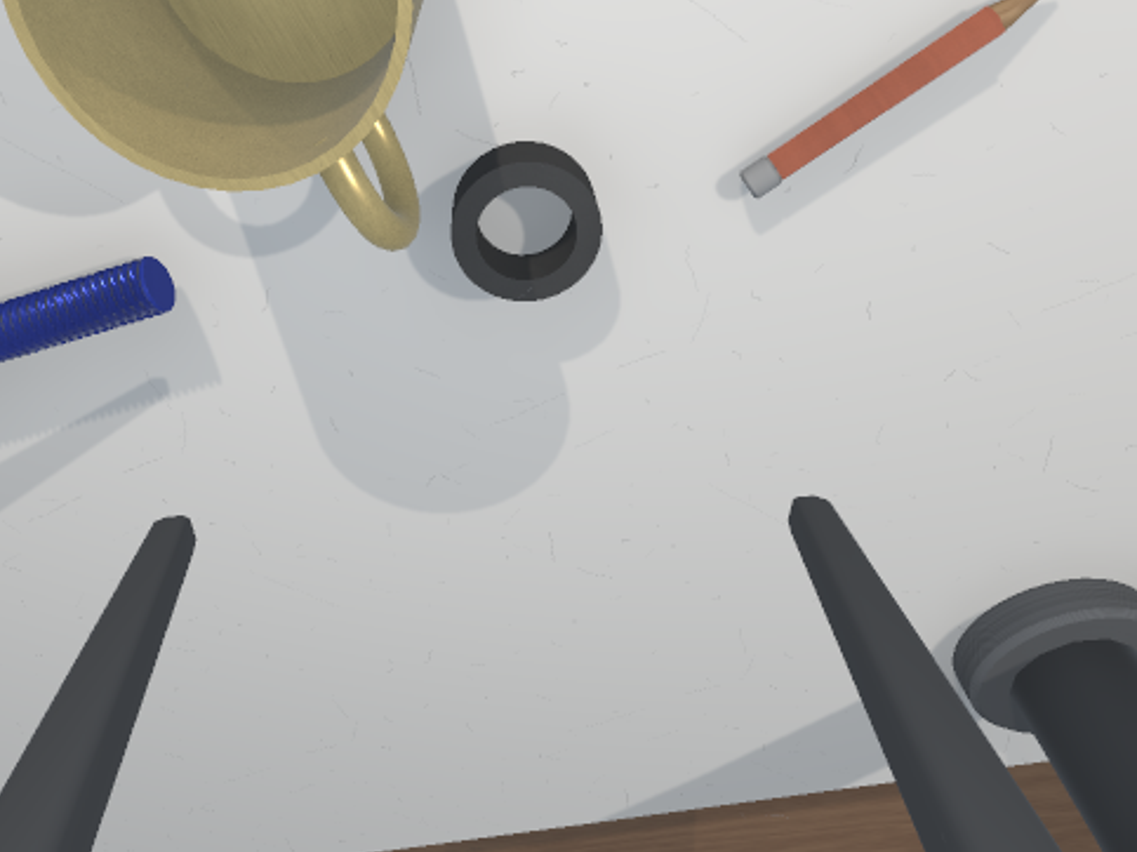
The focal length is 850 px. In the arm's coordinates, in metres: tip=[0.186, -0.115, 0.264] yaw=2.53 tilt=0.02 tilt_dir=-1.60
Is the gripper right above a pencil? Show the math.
Pencil: pixel (891, 88)
Spot straight below the gripper: (485, 130)
Error right in the picture ≈ 0.121 m
Error up in the picture ≈ 0.013 m
Picture right, in the arm's axes = (cos(yaw), sin(yaw)) = (cos(2.53), sin(2.53)) = (-0.819, 0.574)
Picture up, in the arm's axes = (-sin(yaw), cos(yaw)) = (-0.574, -0.819)
Move = error right × picture right + error up × picture up = 0.121 × (-0.819, 0.574) + 0.013 × (-0.574, -0.819) = (-0.107, 0.059) m
Goal = tip + move = (0.186, -0.115) + (-0.107, 0.059) = (0.079, -0.056) m
Length of the move = √((-0.107)² + 0.059²) = 0.122 m
Lined up (within 0.02 m)? 0.122 ≥ 0.02, so no
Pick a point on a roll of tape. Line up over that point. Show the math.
Roll of tape: pixel (537, 267)
Spot straight below the gripper: (485, 130)
Error right in the picture ≈ 0.016 m
Error up in the picture ≈ -0.042 m
Picture right, in the arm's axes = (cos(yaw), sin(yaw)) = (cos(2.53), sin(2.53)) = (-0.819, 0.574)
Picture up, in the arm's axes = (-sin(yaw), cos(yaw)) = (-0.574, -0.819)
Move = error right × picture right + error up × picture up = 0.016 × (-0.819, 0.574) + (-0.042) × (-0.574, -0.819) = (0.011, 0.044) m
Goal = tip + move = (0.186, -0.115) + (0.011, 0.044) = (0.197, -0.071) m
Length of the move = √(0.011² + 0.044²) = 0.045 m
Lined up to begin with (within 0.02 m)? 0.045 ≥ 0.02, so no
